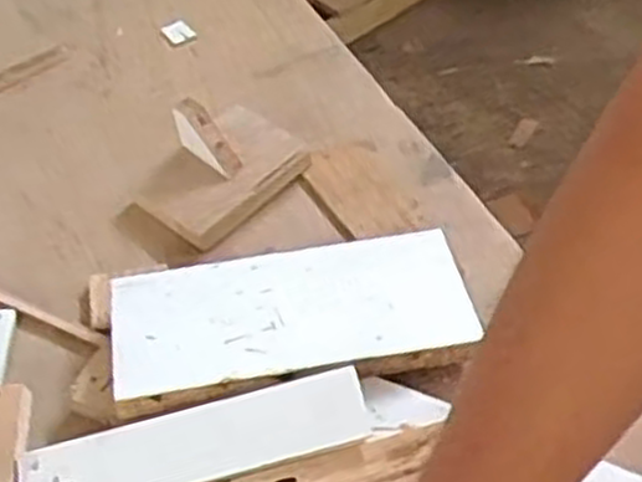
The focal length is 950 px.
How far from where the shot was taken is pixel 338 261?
2.069 ft

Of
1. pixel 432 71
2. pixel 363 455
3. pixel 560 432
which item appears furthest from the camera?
pixel 432 71

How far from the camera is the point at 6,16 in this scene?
880mm

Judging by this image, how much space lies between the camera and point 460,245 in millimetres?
664

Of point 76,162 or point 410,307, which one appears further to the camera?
point 76,162

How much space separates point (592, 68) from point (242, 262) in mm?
1540

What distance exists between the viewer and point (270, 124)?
0.74 metres

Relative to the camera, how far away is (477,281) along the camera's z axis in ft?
2.12

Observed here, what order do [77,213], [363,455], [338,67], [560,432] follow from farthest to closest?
[338,67] → [77,213] → [363,455] → [560,432]

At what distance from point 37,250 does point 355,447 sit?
0.29 metres

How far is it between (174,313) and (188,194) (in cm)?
12.8

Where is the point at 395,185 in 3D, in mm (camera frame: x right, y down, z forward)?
(55, -41, 707)

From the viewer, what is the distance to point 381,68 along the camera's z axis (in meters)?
1.98

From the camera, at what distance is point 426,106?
6.334ft

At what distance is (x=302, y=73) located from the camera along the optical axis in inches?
31.65

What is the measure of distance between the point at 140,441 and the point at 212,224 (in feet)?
0.62

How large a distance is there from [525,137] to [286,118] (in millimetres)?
1186

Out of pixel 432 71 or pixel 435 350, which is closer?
pixel 435 350

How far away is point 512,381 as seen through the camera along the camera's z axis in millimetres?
367

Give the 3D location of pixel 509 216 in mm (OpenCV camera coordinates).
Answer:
(335, -43, 1679)

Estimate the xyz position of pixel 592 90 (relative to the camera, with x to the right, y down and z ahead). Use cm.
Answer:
(55.3, -30.7, 192.7)

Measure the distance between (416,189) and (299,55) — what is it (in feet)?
0.63
